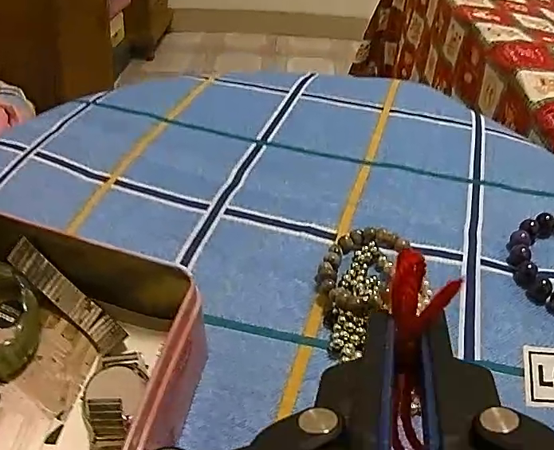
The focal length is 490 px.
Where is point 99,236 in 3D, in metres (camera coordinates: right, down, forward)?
(-0.109, 0.008, 0.285)

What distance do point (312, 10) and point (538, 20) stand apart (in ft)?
5.034

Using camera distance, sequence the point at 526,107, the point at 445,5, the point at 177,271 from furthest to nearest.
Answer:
the point at 445,5, the point at 526,107, the point at 177,271

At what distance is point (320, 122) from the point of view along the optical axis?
1.248ft

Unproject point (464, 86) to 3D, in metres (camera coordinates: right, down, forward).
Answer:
(0.303, -0.230, 0.745)

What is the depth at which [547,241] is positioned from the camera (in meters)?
0.288

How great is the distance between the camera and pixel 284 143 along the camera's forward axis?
1.175ft

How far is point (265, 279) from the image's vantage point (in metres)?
0.267

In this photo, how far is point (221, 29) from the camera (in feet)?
7.074

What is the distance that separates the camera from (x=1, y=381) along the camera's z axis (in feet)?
0.666

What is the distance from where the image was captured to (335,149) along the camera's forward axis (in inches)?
13.97

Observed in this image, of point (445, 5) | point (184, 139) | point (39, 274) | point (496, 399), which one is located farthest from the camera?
point (445, 5)

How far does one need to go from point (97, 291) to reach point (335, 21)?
2151mm

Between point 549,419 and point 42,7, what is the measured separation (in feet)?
3.923

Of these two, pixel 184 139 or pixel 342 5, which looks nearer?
pixel 184 139

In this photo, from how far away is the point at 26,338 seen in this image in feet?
0.692

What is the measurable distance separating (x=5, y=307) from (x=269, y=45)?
201.6cm

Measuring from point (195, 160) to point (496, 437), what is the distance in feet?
0.974

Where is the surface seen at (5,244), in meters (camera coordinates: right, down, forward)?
(-0.147, 0.012, 0.234)

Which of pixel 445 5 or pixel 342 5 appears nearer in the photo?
pixel 445 5

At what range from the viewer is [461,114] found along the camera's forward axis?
397 millimetres

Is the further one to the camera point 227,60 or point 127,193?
point 227,60

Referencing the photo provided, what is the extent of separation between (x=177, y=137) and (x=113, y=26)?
1467 mm
